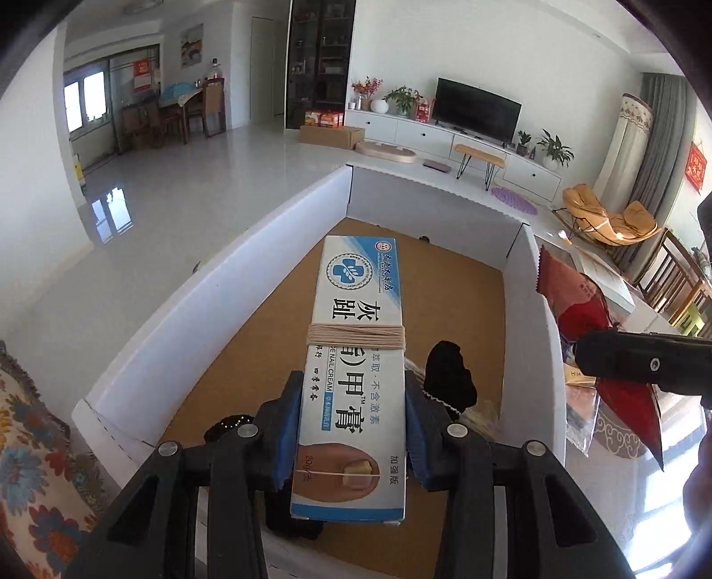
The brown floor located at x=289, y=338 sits 29 centimeters from the camera.
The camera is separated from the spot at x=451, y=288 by 37 centimeters.
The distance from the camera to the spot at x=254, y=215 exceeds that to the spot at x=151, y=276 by 41 centimeters.
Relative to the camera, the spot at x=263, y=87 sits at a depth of 323 centimeters.
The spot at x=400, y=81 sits 215 centimeters from the camera.
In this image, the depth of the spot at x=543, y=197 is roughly 216 centimeters.
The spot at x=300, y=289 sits 34 centimeters from the camera.
